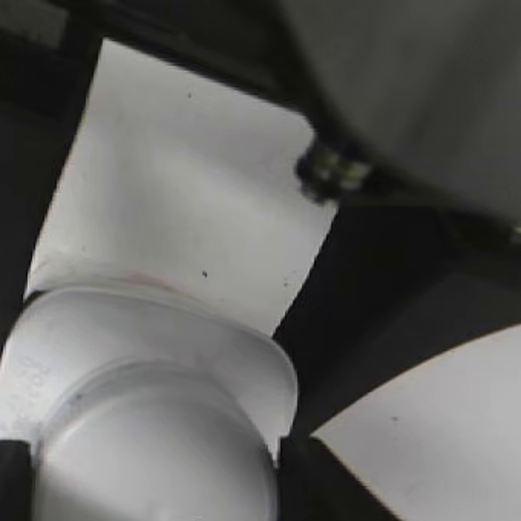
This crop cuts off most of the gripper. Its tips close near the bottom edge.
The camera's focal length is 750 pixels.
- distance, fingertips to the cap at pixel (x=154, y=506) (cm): 0.4
